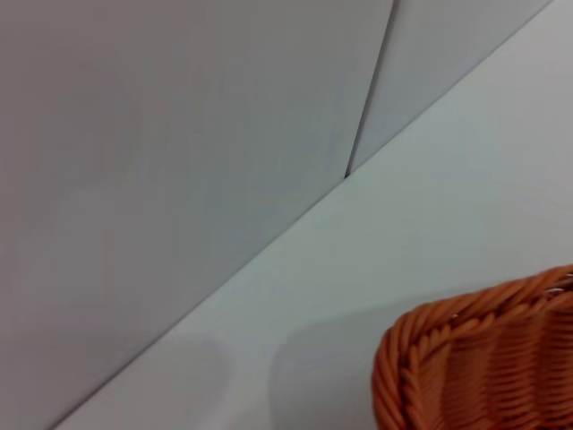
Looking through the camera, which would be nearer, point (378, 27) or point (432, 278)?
point (378, 27)

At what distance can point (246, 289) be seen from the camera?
0.960 ft

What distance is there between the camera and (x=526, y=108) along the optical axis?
0.38 metres

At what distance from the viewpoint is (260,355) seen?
0.897 feet

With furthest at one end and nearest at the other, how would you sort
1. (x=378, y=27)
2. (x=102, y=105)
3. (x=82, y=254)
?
(x=378, y=27), (x=82, y=254), (x=102, y=105)

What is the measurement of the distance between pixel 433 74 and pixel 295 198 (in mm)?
121

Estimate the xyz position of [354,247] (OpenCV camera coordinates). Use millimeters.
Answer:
(42, 17, 312)

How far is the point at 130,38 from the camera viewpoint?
12.8 cm

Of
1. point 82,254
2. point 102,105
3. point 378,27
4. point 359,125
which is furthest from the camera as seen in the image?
point 359,125

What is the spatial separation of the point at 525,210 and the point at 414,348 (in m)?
0.20

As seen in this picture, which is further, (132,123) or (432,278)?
(432,278)

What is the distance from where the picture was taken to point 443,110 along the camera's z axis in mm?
377

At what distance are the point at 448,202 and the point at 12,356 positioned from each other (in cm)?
24.9

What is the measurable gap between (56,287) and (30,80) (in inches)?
3.20

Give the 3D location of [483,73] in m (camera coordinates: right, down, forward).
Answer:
(0.148, -0.104, 0.400)

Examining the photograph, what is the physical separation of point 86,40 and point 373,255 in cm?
22.1

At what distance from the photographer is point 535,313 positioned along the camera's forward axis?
0.20m

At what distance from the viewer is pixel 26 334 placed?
0.18 metres

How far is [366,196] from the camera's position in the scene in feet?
1.09

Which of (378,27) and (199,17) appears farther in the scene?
(378,27)

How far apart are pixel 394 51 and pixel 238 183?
101 millimetres

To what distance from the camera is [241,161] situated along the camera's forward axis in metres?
0.21

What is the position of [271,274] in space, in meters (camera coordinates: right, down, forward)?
(-0.005, 0.031, 0.299)
